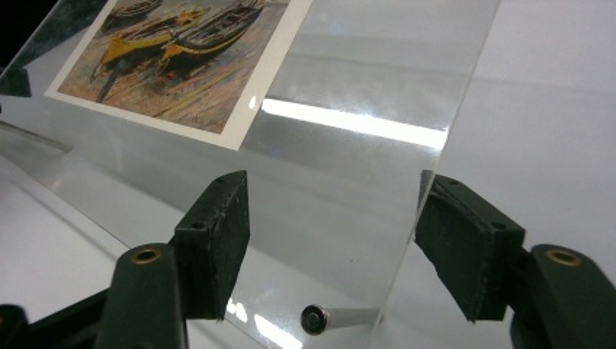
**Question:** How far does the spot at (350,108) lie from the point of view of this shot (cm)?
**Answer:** 23.7

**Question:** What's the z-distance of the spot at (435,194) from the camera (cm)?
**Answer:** 9.2

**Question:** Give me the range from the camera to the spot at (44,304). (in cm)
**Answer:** 18.6

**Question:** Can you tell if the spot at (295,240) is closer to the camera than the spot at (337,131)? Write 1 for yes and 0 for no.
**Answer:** 1

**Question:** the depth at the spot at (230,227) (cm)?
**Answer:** 8.3

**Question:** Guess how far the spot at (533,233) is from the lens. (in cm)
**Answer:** 14.9

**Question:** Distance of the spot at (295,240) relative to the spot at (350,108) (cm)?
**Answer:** 11.3

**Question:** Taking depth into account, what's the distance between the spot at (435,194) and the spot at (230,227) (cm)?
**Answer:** 5.9

